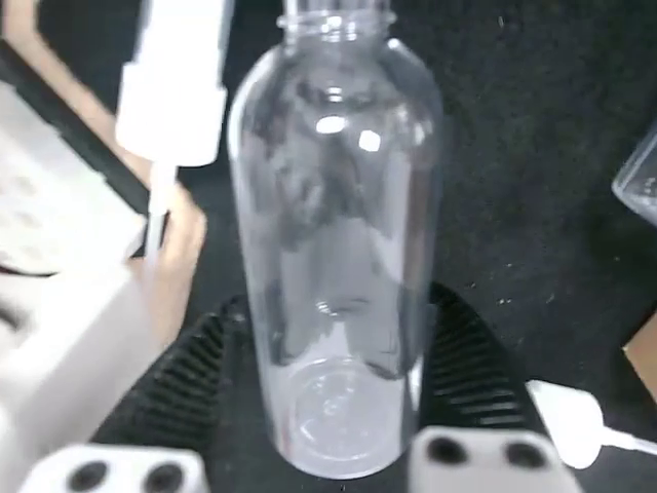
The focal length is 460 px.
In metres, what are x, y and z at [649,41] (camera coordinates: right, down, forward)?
(0.076, -0.047, 0.108)

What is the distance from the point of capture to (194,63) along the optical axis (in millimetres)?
110

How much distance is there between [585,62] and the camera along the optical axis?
111 millimetres

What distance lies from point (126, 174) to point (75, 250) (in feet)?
0.090

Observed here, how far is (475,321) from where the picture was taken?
110mm

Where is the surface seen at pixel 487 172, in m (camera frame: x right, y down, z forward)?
(0.044, -0.019, 0.124)

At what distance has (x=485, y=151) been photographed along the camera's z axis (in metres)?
0.121

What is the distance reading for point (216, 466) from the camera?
0.082 meters

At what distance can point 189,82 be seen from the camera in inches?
4.40

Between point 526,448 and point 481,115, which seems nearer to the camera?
point 526,448

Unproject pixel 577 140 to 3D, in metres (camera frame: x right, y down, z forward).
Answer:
(0.065, -0.026, 0.119)

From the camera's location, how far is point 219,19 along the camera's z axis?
0.106m

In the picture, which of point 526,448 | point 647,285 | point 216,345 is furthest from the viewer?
point 647,285

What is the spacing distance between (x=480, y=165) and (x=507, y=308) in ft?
0.158

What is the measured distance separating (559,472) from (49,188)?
0.134m

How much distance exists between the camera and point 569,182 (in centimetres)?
12.5

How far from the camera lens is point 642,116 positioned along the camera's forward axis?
0.116 m

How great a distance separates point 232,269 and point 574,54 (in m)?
0.108

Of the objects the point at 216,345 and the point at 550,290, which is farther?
the point at 550,290

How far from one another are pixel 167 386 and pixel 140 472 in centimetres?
2.2

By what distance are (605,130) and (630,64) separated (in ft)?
0.053

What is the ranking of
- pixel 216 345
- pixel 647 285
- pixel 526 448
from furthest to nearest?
pixel 647 285 → pixel 216 345 → pixel 526 448
